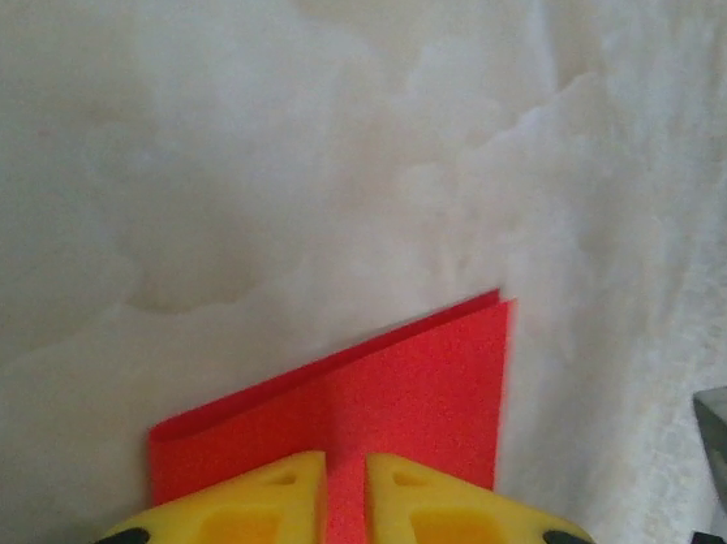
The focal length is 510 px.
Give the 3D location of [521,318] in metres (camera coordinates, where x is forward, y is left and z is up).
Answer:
(0.148, -0.045, -0.013)

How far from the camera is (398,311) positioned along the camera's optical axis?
0.106 metres

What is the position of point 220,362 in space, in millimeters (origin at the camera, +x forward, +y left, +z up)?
(77, 22, -14)

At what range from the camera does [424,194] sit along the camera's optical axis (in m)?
0.107

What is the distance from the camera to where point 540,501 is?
180 mm

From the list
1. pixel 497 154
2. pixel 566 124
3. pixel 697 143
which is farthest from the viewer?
pixel 697 143

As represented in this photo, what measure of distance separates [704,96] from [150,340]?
28.0 cm

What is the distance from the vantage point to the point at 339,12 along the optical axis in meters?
0.084

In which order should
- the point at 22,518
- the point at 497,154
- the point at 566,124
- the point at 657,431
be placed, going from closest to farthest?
the point at 22,518 < the point at 497,154 < the point at 566,124 < the point at 657,431

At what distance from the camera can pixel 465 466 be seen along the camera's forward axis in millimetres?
136

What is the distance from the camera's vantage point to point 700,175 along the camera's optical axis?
269 millimetres

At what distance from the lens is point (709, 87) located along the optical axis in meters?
0.257

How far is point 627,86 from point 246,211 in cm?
15.7

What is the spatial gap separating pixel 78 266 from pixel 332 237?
0.042 metres

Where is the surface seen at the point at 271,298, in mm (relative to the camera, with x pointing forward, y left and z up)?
(82, 15, -4)

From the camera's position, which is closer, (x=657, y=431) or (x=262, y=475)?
(x=262, y=475)

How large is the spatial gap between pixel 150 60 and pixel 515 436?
14.2 cm

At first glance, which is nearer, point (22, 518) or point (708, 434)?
point (22, 518)

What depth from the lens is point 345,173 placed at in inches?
3.54

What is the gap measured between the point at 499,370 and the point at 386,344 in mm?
51

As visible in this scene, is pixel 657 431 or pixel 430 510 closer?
pixel 430 510

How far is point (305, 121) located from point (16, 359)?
53 millimetres

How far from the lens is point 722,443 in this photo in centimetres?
14.5
